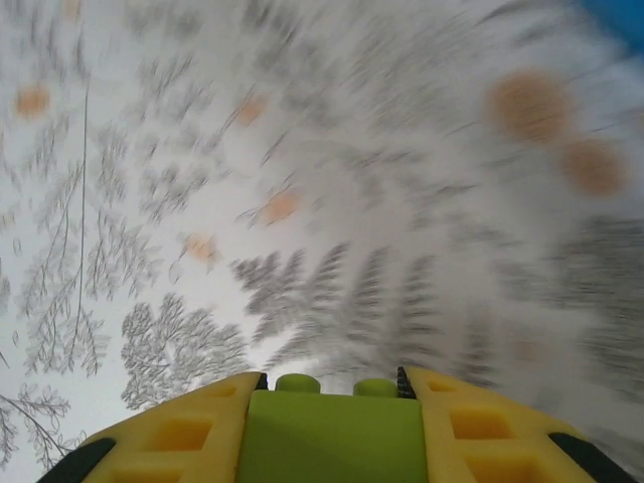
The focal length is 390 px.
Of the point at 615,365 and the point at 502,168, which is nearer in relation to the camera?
the point at 615,365

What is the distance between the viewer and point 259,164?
19.9cm

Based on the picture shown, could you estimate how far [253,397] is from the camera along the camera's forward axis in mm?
74

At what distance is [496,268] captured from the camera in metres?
0.171

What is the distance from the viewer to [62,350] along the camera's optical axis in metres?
0.184

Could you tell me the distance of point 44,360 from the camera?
18.3cm

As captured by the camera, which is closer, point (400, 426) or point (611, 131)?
point (400, 426)

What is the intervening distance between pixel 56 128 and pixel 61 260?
3.14 inches

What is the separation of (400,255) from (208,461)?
13.4 centimetres

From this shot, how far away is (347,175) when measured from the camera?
192mm

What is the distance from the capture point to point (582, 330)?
6.32 inches

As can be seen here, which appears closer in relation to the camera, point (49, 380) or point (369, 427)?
point (369, 427)

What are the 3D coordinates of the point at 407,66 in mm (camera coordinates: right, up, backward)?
(43, 92, -205)

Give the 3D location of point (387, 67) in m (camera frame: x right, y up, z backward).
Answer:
(0.033, 0.091, -0.207)

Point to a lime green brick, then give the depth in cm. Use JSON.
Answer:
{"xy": [337, 438], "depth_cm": 6.6}

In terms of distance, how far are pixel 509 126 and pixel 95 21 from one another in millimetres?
251

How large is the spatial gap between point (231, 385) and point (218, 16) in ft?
0.734

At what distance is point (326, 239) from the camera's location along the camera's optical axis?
18.4 centimetres
